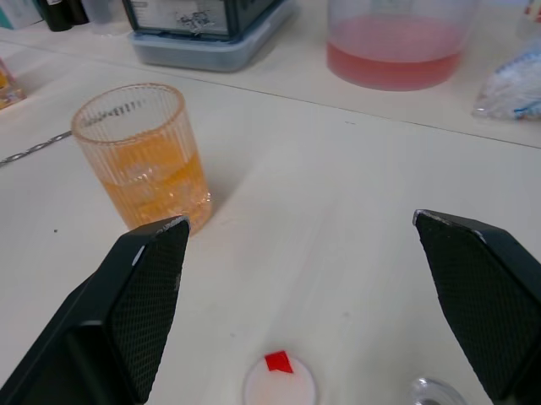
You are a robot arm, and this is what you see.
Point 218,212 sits 264 mm from the camera.
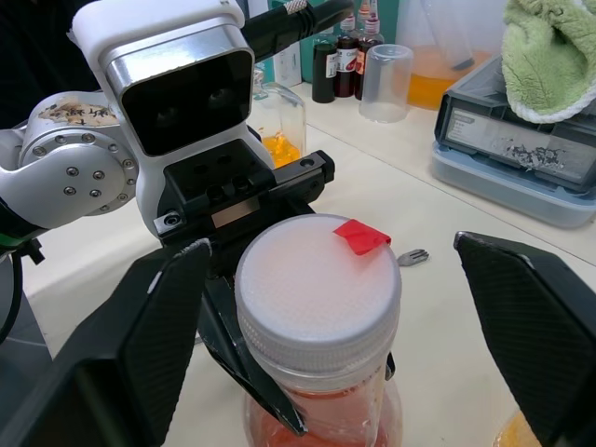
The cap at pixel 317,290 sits 86 mm from the camera.
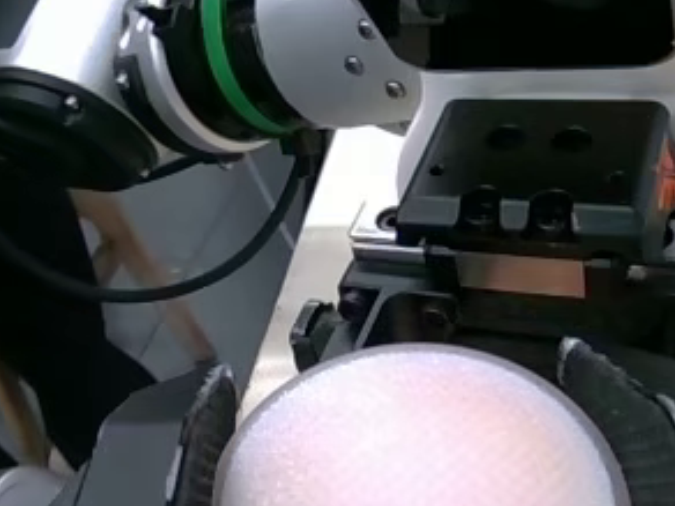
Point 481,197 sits 137 mm from the camera.
